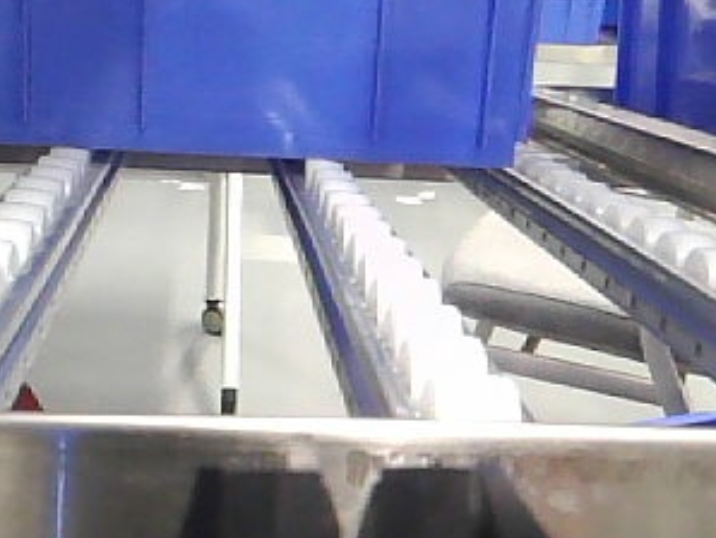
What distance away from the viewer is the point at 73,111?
0.66 metres

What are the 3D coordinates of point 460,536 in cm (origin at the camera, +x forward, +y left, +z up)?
(9.5, -0.8, -2.1)

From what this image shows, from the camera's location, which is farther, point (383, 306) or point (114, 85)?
point (114, 85)

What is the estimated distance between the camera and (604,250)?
64.1 centimetres

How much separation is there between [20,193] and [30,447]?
0.40 meters

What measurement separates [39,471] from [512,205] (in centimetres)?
58.1

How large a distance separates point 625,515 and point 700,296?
0.27m

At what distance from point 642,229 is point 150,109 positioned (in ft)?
0.91

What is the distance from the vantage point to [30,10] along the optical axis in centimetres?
64.4

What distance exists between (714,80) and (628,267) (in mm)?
341

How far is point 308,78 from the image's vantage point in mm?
673

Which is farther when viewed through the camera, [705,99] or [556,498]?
[705,99]

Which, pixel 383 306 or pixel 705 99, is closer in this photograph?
pixel 383 306

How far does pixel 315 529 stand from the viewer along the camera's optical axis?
0.10m

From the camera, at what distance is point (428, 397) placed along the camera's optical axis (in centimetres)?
34.4

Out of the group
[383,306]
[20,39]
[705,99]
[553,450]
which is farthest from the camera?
[705,99]

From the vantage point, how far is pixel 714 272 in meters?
0.48

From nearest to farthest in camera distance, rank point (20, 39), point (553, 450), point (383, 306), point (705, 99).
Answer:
point (553, 450)
point (383, 306)
point (20, 39)
point (705, 99)

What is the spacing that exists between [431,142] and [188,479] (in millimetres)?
490

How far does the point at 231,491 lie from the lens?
0.10m

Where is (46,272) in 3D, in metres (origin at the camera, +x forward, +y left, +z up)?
(0.527, 0.139, -0.002)

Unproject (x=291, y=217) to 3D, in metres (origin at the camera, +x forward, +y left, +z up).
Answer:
(0.720, 0.040, 0.032)

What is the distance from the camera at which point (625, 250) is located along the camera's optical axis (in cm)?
60.8
